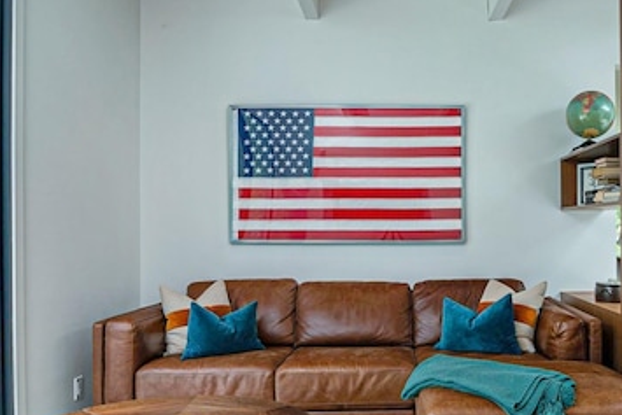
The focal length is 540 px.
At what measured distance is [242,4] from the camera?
160 inches

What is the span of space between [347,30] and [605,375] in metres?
2.82

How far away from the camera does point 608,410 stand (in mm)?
1918

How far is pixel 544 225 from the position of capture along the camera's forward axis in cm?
367

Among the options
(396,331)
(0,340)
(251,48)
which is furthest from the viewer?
(251,48)

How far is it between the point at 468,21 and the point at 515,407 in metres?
2.81

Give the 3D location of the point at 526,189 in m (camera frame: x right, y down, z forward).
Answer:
(1.54, -0.13, 3.70)

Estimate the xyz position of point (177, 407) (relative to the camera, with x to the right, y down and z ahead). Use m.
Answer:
(-0.47, 0.73, 2.02)

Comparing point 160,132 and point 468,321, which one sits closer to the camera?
point 468,321

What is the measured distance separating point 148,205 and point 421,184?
6.37 feet

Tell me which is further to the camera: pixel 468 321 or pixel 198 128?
pixel 198 128

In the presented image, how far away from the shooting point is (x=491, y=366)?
7.77 ft

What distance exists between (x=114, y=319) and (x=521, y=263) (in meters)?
2.60

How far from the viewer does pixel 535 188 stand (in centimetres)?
370

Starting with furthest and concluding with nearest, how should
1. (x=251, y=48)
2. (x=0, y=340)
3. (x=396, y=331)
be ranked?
(x=251, y=48), (x=396, y=331), (x=0, y=340)

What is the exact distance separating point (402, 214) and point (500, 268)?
803 mm

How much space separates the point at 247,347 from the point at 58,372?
38.0 inches

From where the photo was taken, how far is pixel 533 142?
3.72 m

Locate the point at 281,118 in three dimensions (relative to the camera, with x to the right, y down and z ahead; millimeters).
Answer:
(-184, -620, 3949)

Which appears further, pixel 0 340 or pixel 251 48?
pixel 251 48

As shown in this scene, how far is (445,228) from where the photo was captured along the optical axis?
3.74m

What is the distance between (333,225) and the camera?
3.86 metres

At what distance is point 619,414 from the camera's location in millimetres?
1902
